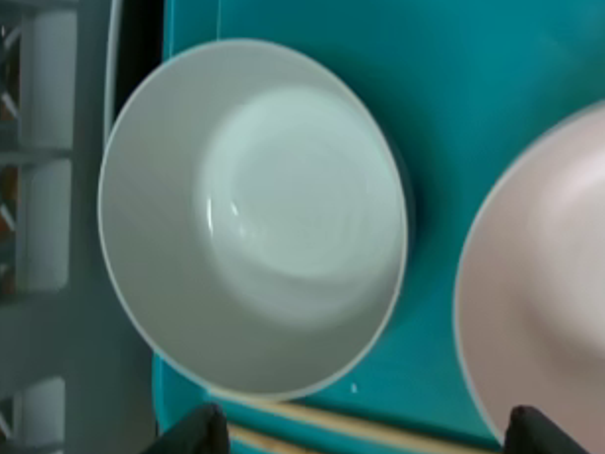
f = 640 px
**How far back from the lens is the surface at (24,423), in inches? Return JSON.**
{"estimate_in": 9.9}

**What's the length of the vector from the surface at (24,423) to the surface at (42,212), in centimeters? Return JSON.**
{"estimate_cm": 8.0}

